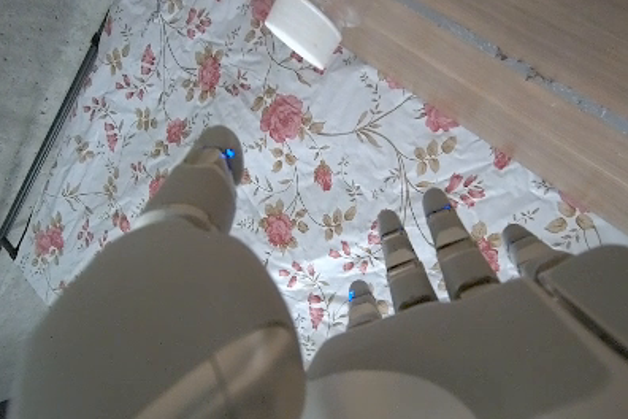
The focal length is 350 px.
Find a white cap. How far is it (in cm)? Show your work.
Position in the image: (303, 23)
Edge pixels: (287, 46), (319, 10)
Size in the image = √((319 − 287)² + (46 − 10)²) = 48 px
True size ≈ 2.2 cm
Distance from the camera = focal length × true size / size in the image = 350 × 2.2 / 48 = 16.0 cm
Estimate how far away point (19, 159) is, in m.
0.88
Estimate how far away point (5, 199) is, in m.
0.91
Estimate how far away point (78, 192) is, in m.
0.82
